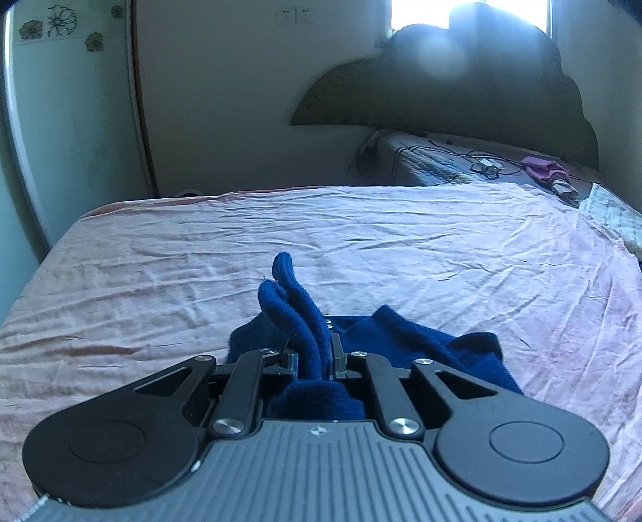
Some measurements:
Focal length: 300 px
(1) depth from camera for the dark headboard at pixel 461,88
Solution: Roughly 45.3 inches
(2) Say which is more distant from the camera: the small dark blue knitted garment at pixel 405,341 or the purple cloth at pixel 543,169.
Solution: The purple cloth
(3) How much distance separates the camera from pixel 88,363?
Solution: Roughly 10.2 inches
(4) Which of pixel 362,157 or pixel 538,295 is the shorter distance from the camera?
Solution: Pixel 538,295
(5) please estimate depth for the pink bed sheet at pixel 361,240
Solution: Roughly 18.4 inches
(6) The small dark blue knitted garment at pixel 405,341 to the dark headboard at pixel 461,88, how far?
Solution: Roughly 56.3 inches
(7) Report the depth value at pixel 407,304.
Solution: Roughly 14.1 inches
